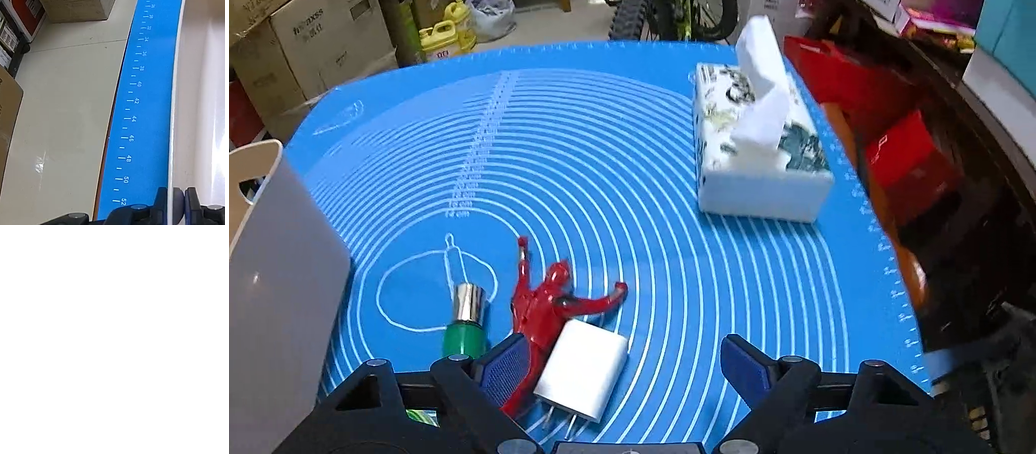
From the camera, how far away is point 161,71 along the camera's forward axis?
29.0 cm

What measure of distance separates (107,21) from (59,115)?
39.9 cm

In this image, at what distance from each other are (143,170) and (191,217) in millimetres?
152

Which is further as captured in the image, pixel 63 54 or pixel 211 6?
pixel 63 54

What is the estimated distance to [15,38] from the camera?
100.2 centimetres

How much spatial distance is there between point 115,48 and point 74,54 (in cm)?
14.9

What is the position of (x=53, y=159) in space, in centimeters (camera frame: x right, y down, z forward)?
(-17.6, 13.4, 82.1)

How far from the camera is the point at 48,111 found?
907mm

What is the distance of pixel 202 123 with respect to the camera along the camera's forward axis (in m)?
0.242

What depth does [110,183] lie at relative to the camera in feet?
0.821

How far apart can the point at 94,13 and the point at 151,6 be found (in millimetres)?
727

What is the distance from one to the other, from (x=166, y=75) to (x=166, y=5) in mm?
110

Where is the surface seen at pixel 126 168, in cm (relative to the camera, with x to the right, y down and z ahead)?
(1.2, 4.9, 25.2)

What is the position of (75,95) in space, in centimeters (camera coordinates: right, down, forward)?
(-12.1, -5.5, 90.9)

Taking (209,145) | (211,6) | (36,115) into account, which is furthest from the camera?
(36,115)

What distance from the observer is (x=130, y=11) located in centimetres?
103.4

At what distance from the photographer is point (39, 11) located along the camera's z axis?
1.082 meters

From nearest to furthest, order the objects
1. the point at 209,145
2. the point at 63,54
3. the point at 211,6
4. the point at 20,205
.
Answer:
the point at 209,145
the point at 211,6
the point at 20,205
the point at 63,54

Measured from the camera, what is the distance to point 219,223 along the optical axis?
8.8 cm

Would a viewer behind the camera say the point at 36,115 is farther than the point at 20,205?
Yes

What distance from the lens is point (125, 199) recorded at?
0.239 meters

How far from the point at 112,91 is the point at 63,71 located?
21.1 cm
